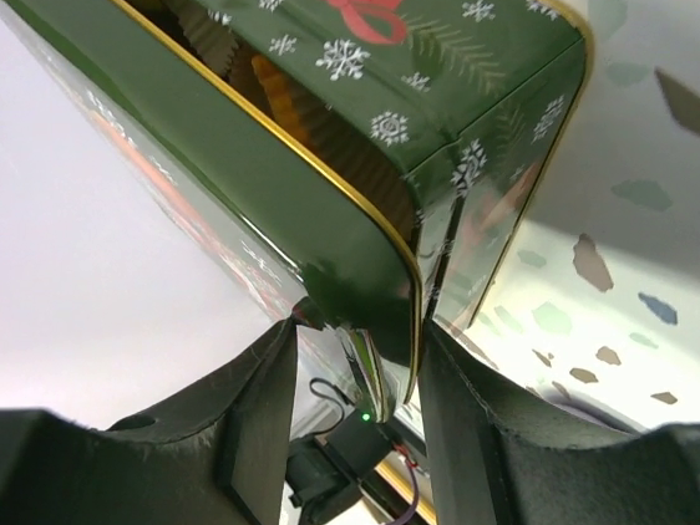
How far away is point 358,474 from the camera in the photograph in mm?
520

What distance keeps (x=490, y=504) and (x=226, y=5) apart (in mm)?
106

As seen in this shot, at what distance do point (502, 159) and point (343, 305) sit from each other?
0.152 ft

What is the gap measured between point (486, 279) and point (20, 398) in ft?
2.080

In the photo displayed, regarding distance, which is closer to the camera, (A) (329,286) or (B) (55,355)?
(A) (329,286)

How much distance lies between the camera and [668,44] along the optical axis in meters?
0.090

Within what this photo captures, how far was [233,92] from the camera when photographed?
0.101 metres

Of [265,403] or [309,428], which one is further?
[309,428]

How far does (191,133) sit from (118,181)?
0.537 metres

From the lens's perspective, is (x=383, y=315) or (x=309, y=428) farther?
(x=309, y=428)

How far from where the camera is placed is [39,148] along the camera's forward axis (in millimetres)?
520

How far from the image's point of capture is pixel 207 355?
73.9cm

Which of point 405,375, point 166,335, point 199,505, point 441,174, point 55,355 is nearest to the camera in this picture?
point 199,505

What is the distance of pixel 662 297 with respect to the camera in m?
0.130

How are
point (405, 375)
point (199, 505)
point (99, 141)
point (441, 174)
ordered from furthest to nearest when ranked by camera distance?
point (99, 141)
point (405, 375)
point (441, 174)
point (199, 505)

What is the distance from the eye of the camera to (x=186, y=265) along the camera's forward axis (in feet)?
2.188

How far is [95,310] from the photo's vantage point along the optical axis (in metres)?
0.615

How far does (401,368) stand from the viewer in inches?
5.48

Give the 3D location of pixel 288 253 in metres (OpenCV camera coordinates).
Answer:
(-0.011, -0.002, 0.092)

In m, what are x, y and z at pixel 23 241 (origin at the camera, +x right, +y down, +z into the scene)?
(-0.359, -0.023, 0.541)

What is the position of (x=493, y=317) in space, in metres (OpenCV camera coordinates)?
(0.063, 0.024, 0.213)

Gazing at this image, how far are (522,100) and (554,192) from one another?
0.051 meters

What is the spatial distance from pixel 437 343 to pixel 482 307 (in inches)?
4.24
